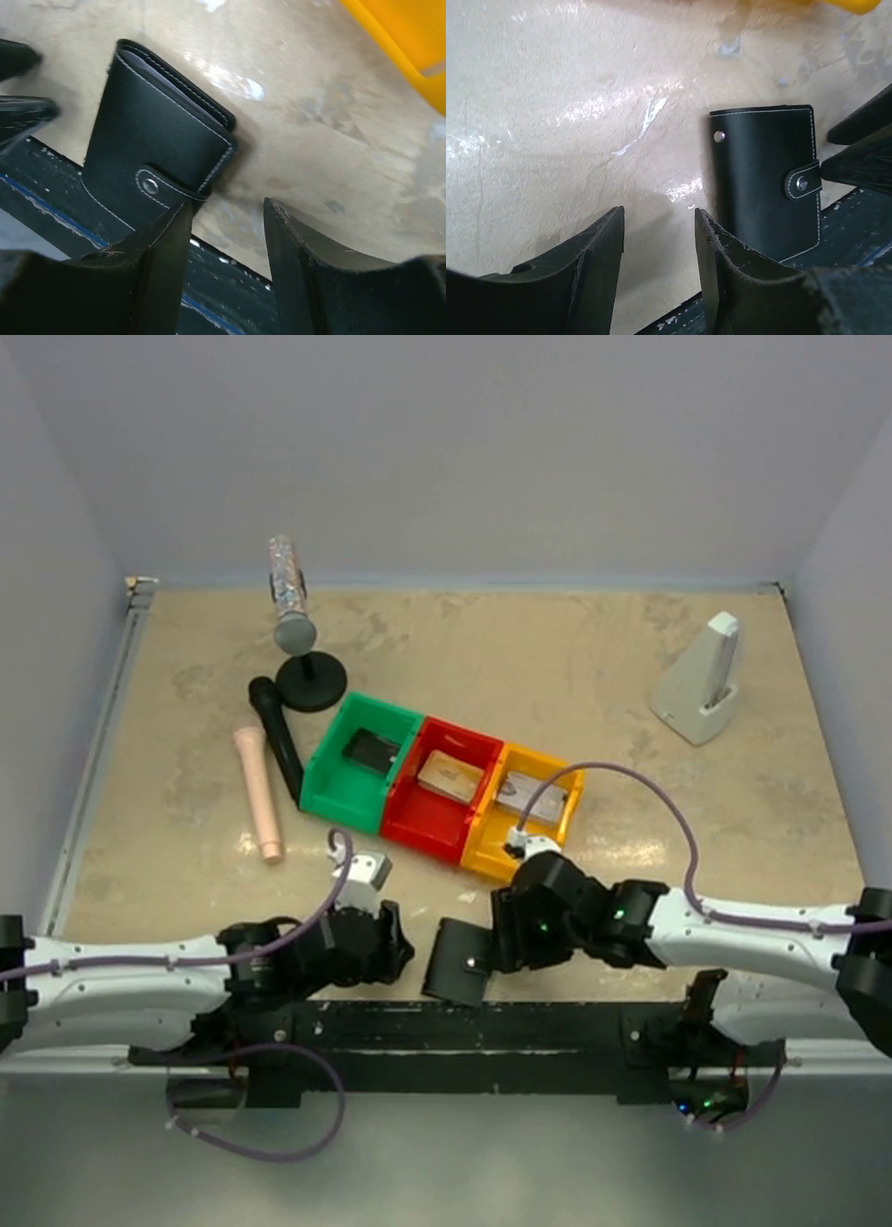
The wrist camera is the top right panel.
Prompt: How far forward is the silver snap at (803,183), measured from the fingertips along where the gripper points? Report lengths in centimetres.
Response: 3.0 cm along the approach axis.

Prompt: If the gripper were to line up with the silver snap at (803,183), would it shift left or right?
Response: Right, that's it.

